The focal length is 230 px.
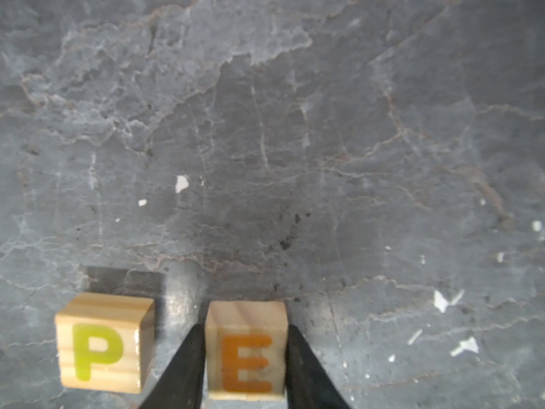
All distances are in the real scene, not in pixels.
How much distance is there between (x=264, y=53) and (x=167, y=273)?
8.2 cm

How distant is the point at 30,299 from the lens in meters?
0.083

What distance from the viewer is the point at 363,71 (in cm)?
7.9

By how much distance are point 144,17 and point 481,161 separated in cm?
12.3

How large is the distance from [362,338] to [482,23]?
0.112 m

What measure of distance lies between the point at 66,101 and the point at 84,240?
47 mm

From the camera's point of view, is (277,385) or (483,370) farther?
(483,370)

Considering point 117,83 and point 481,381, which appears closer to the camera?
point 117,83

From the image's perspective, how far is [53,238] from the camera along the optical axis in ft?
0.260

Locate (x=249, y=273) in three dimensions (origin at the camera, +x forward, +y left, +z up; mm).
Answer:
(90, 10, -25)

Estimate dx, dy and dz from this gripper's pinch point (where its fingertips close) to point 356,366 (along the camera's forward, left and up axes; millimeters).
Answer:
(9, -46, -15)

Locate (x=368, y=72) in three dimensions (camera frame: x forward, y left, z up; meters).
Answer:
(0.080, -0.031, 0.041)

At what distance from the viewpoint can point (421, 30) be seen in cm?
7.9

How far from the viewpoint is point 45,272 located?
3.21 inches

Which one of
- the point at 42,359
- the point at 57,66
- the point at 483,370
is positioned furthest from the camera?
the point at 483,370

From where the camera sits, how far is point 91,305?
7.8 centimetres

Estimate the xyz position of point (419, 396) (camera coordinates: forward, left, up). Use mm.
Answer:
(110, -65, -80)

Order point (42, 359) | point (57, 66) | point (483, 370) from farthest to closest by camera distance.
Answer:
point (483, 370) > point (42, 359) > point (57, 66)

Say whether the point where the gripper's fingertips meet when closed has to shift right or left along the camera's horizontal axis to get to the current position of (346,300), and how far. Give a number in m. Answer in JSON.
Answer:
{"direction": "right", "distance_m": 0.040}

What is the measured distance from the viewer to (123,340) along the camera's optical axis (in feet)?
0.247

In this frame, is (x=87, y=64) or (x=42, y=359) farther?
(x=42, y=359)

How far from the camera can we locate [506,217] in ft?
0.313

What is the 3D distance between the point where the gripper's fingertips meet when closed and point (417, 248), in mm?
74

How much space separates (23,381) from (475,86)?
0.211 metres

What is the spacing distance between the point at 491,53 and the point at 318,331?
0.109 meters

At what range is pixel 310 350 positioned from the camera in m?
0.077

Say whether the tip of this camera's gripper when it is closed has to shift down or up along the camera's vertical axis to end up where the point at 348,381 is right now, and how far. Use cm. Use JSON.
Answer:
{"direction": "down", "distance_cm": 2.2}
